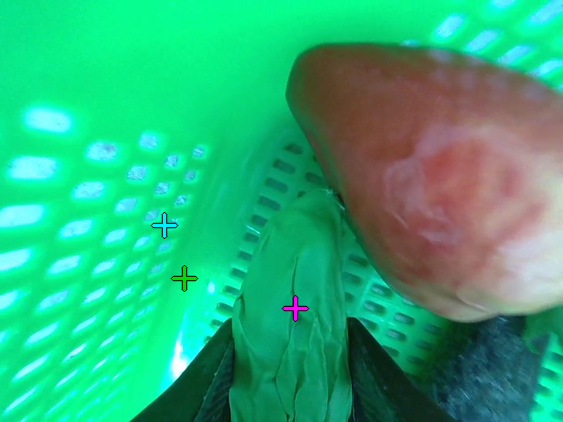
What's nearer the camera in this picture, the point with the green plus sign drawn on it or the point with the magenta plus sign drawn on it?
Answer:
the point with the magenta plus sign drawn on it
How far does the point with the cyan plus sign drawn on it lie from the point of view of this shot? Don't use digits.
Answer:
four inches
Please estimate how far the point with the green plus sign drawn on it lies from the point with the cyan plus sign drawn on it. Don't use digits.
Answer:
one inch
